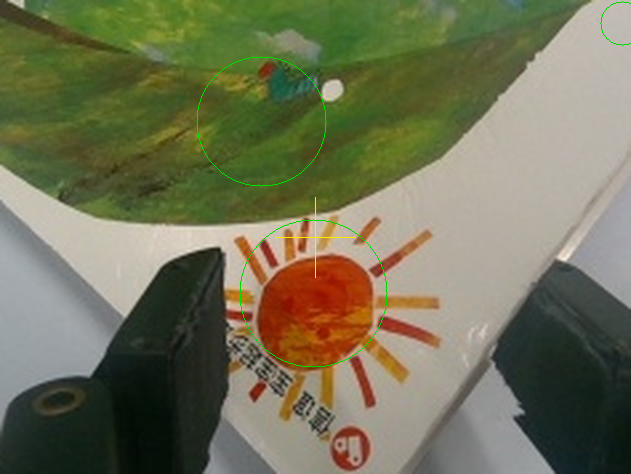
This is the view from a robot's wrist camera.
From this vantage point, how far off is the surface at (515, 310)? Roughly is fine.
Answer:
9 cm
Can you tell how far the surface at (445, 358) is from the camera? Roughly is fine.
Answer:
9 cm
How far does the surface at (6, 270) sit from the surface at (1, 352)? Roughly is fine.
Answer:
2 cm
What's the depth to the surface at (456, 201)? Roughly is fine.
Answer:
9 cm
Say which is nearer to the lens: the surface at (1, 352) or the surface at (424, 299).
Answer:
the surface at (424, 299)
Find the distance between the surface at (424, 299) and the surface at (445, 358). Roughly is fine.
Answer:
1 cm
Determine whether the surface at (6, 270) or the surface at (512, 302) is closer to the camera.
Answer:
the surface at (512, 302)
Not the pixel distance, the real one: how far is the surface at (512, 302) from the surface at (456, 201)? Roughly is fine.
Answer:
2 cm
